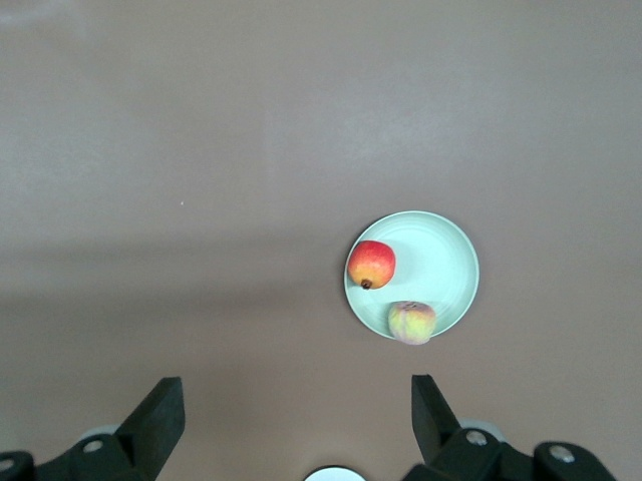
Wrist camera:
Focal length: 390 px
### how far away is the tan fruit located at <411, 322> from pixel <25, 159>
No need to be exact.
Roughly 698 mm.

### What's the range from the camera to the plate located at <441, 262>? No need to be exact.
Roughly 657 mm.

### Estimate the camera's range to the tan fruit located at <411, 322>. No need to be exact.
Roughly 610 mm.

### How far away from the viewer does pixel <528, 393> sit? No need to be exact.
Roughly 696 mm.

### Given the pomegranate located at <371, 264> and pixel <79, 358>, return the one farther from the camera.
Pixel <79, 358>.

